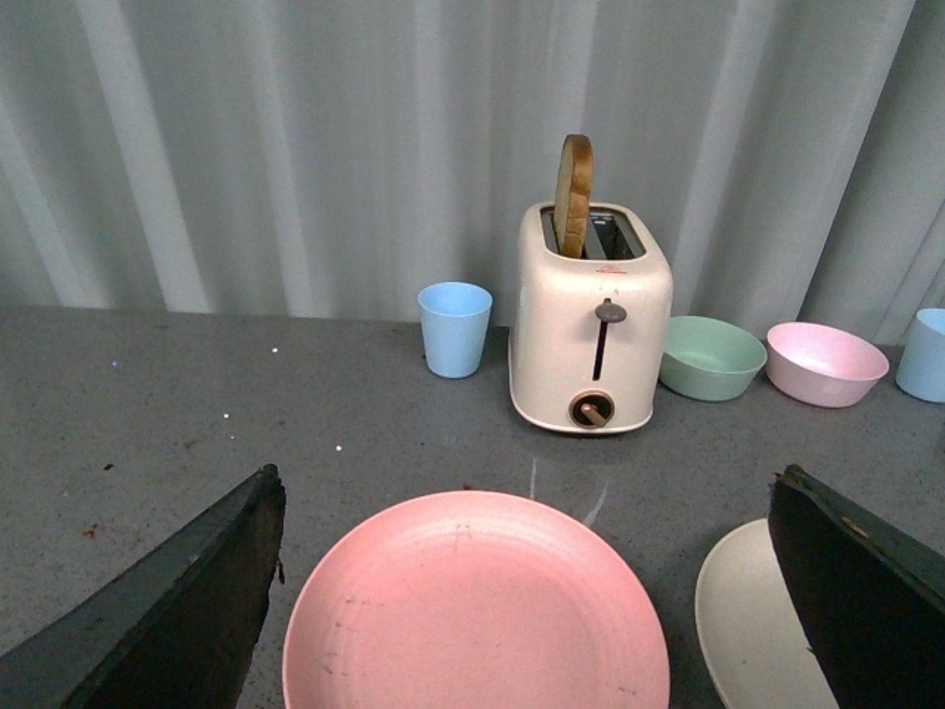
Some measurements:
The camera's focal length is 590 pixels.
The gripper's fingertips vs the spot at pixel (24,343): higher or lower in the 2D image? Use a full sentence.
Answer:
The gripper's fingertips are lower in the 2D image.
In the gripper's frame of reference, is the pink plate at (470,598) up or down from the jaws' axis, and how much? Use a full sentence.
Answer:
In the gripper's frame, the vertical correction needed to align with the pink plate at (470,598) is 27.9 cm down.
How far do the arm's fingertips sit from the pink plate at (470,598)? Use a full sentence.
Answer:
The pink plate at (470,598) sits 34.1 cm from the gripper's fingertips.
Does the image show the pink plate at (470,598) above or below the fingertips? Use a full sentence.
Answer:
The pink plate at (470,598) appears below the fingertips in the image.
